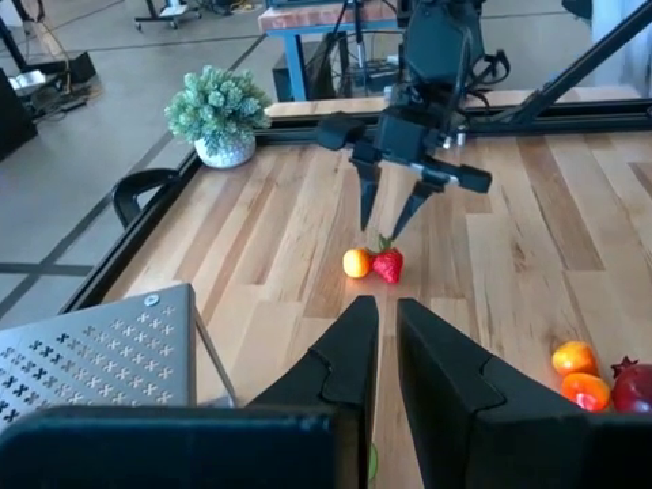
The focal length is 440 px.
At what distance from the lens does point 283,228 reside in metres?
0.566

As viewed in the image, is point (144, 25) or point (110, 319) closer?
point (110, 319)

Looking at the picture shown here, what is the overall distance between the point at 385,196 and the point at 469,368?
0.534 metres

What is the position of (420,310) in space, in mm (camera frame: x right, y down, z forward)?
(21, 14, 96)

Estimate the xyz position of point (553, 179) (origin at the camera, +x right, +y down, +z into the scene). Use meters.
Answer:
(0.302, -0.086, 0.568)

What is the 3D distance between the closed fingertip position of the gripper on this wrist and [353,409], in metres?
0.053

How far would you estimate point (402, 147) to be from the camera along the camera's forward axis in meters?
0.389

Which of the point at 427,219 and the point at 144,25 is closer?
the point at 427,219

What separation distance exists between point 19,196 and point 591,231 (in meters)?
3.114

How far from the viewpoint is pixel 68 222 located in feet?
7.883

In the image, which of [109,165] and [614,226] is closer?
[614,226]

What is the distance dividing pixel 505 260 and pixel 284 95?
6.501ft

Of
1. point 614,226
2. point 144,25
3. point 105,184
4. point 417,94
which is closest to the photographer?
point 417,94

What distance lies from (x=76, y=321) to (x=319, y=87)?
6.675 ft

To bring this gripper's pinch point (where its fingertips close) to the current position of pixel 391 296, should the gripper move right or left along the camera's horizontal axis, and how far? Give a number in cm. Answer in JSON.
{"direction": "right", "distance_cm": 5.3}

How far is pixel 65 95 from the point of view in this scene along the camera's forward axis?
3.896m

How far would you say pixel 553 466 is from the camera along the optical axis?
0.129 feet

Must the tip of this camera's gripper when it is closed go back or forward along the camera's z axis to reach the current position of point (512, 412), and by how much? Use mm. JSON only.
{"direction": "back", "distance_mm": 54}

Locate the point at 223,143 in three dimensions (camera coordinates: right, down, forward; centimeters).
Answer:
(-14.9, -14.8, 65.1)

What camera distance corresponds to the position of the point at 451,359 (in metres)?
0.072

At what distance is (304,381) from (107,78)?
509.9 centimetres

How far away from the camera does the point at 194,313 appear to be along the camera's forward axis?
0.947 feet

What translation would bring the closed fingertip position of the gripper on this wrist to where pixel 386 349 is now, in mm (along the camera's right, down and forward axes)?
(40, 76, 289)

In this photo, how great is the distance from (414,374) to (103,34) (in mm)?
6531

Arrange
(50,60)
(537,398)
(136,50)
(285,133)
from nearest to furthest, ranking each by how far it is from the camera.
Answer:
(537,398)
(285,133)
(50,60)
(136,50)

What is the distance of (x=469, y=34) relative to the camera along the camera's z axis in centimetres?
34.7

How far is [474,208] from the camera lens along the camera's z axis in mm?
543
